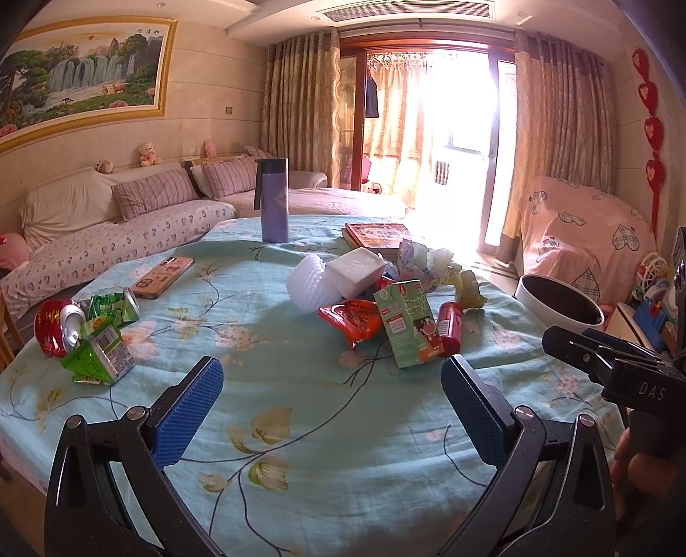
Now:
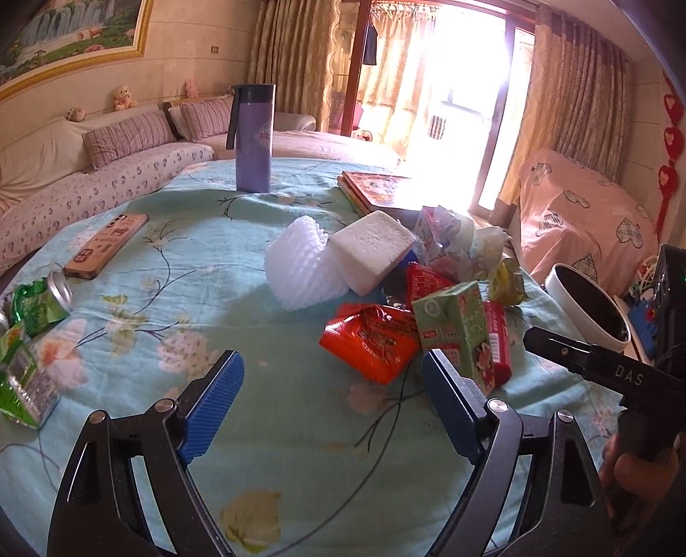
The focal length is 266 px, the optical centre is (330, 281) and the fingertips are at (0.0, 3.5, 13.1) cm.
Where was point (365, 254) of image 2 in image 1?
[349, 272]
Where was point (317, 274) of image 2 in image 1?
[319, 287]
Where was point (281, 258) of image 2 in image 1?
[296, 281]
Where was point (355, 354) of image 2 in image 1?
[340, 328]
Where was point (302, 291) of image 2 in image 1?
[311, 299]
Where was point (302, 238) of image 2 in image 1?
[310, 267]
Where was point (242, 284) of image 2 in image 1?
[272, 300]
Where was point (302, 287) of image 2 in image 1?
[310, 296]
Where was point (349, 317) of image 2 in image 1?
[337, 306]
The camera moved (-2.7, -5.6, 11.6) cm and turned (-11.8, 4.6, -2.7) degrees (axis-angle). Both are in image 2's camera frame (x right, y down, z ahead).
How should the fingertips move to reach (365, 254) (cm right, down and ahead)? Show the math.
In image 1: (349, 272)
Lens distortion: small
With the camera's turn undone = (349, 272) rotated by (11.8, -4.6, 2.7) degrees = (330, 216)
Shift in y = 216 - 254 = -38 px
Pixels from centre = 216 - 281 = -65 px
Depth = (focal length * move down - pixels from centre * move ahead) / shift = (266 * (-5.6) - (-65) * 11.6) / (-38) = (-1489.6 - (-754)) / (-38) = -735.6 / (-38) = 19.4 cm
Right of the camera = (x - centre x) * depth / focal length = (365 - 330) * 19.4 / 266 = 2.6 cm
Down from the camera = (y - centre y) * depth / focal length = (254 - 281) * 19.4 / 266 = -2.0 cm
Offset = (right, down, depth) - fingertips = (2.6, -2.0, 19.4) - (0.0, 3.5, 13.1) = (2.6, -5.5, 6.3) cm
Is that point where the fingertips would close? no
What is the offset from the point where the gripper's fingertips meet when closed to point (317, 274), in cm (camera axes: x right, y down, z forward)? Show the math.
In image 1: (319, 287)
Lens distortion: small
With the camera's turn undone = (319, 287) rotated by (11.8, -4.6, 2.7) degrees = (298, 230)
Shift in y = 230 - 274 = -44 px
Pixels from centre = 230 - 281 = -51 px
Depth = (focal length * move down - pixels from centre * move ahead) / shift = (266 * (-5.6) - (-51) * 11.6) / (-44) = (-1489.6 - (-591.6)) / (-44) = -898 / (-44) = 20.4 cm
Right of the camera = (x - centre x) * depth / focal length = (317 - 330) * 20.4 / 266 = -1.0 cm
Down from the camera = (y - centre y) * depth / focal length = (274 - 281) * 20.4 / 266 = -0.5 cm
Offset = (right, down, depth) - fingertips = (-1.0, -0.5, 20.4) - (0.0, 3.5, 13.1) = (-1.0, -4.0, 7.3) cm
Is that point where the fingertips would close? no
